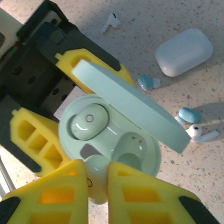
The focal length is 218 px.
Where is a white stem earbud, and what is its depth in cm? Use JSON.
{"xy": [110, 20], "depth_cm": 31.3}
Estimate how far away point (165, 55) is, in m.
0.252
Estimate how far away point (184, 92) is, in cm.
24.9
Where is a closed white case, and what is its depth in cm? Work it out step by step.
Pixel: (183, 51)
Edge pixels: (159, 65), (208, 39)
Apparent size = √((208 − 159)² + (65 − 39)²) = 55 px
True size ≈ 5.9 cm
Depth = focal length × true size ÷ apparent size = 218 × 5.9 ÷ 55 = 23.4 cm
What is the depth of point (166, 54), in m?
0.252
